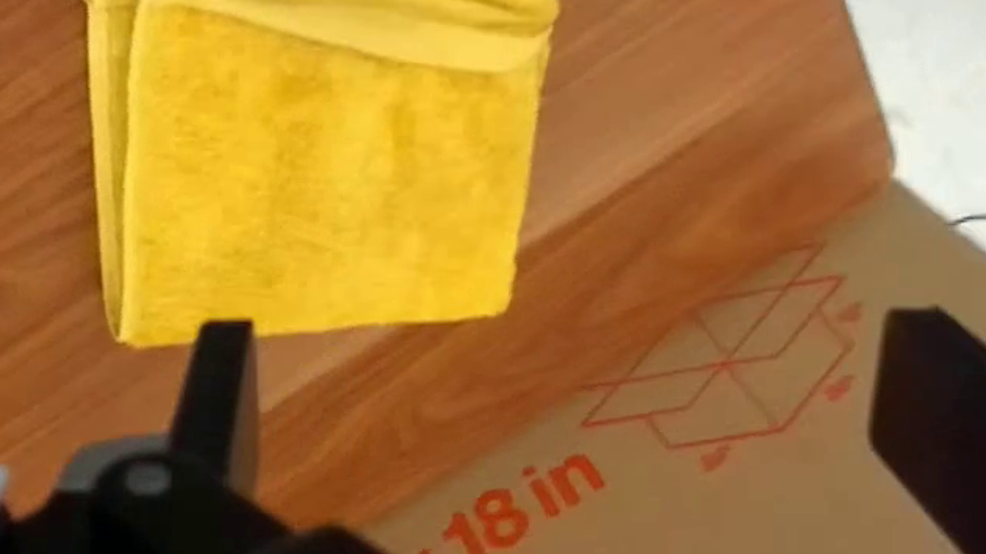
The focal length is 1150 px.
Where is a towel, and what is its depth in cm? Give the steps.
Position in the image: (326, 179)
Edge pixels: (92, 124), (540, 96)
Span in pixels = sqrt((540 - 92)^2 + (124 - 96)^2) = 449 px
Real span ≈ 18.2 cm
Distance = focal length * real span / span in pixels = 1150 * 18.2 / 449 = 46.6 cm
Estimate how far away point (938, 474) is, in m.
0.15
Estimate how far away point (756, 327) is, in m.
0.55
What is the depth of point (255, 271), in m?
0.49
